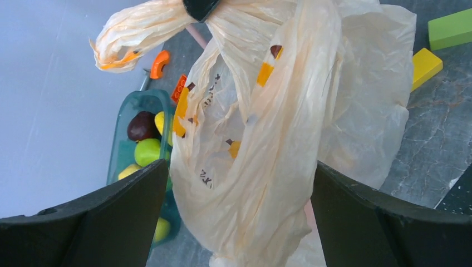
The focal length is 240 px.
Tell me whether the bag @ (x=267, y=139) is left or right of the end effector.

right

